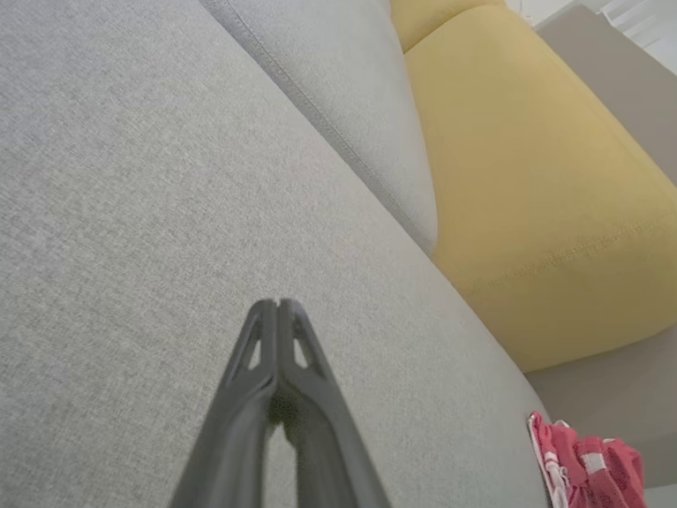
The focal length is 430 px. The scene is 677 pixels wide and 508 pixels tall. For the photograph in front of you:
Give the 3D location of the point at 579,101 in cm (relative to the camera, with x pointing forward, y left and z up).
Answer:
(93.9, -47.5, 30.4)

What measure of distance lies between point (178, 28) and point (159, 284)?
21.0 centimetres

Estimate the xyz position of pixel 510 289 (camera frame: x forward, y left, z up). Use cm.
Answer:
(76.4, -28.3, -6.0)

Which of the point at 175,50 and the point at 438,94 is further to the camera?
the point at 438,94

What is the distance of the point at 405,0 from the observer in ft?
6.193

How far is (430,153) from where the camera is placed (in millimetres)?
1080

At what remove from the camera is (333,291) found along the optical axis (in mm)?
292

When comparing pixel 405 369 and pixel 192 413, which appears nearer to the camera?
pixel 192 413

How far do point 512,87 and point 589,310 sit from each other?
55.2 centimetres

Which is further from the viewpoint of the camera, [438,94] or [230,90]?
[438,94]

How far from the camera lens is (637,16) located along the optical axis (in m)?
1.754

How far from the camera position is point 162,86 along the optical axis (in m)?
0.243

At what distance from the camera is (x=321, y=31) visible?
0.659 meters

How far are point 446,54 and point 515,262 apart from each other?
87.2 centimetres

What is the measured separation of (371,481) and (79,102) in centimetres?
20.4

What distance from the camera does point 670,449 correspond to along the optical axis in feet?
2.517

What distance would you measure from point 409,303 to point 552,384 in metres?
0.662

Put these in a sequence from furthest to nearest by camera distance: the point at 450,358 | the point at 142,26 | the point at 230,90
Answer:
the point at 450,358, the point at 230,90, the point at 142,26

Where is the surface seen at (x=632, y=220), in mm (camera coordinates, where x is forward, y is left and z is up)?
(700, -432, 49)

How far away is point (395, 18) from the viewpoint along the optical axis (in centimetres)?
179.8

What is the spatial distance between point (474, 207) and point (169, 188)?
2.455ft

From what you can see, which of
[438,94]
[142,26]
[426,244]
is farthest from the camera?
[438,94]

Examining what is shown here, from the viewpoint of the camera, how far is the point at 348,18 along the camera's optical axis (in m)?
0.817
